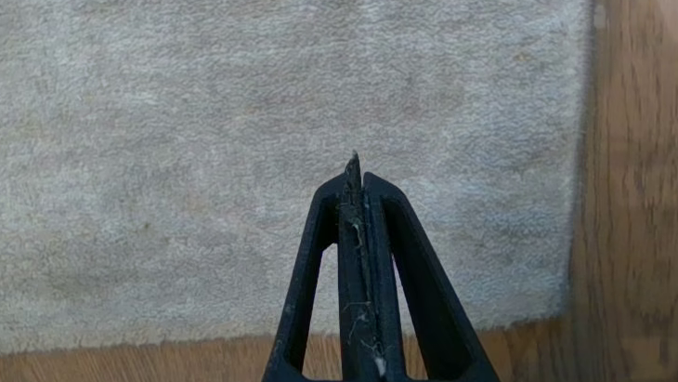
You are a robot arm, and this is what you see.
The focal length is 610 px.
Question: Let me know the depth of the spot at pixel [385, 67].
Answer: 44.8cm

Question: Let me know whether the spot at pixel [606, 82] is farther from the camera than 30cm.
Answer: yes

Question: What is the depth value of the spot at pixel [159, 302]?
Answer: 50.4cm

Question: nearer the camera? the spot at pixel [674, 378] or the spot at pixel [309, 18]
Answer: the spot at pixel [309, 18]

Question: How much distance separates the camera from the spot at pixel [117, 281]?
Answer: 49.9cm

